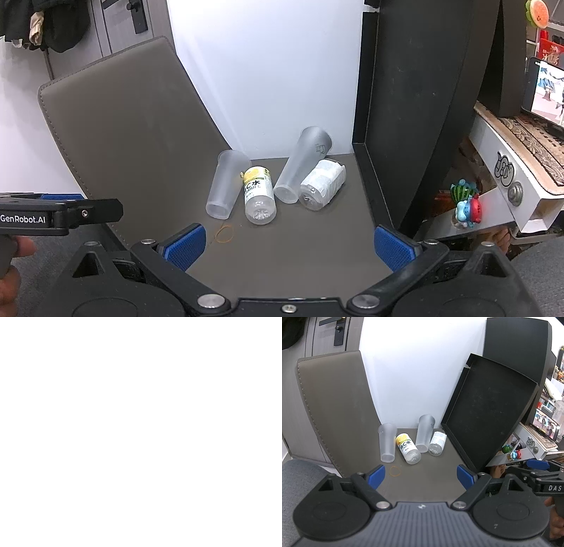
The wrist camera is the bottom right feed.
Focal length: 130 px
Give me the range from the camera to the spot at pixel (500, 389). Use meters. Digits only.
0.382
Which is at a greater distance from the camera, the white-labelled bottle at (437, 443) or the black tray at (490, 416)?
white-labelled bottle
camera to the yellow-labelled bottle at (407, 447) distance pls
Use meters. Digits only.
0.488
Please verify whether the lens is less than 0.7 m from the dark table at (432, 476). Write 1 for yes and 0 for no.
1
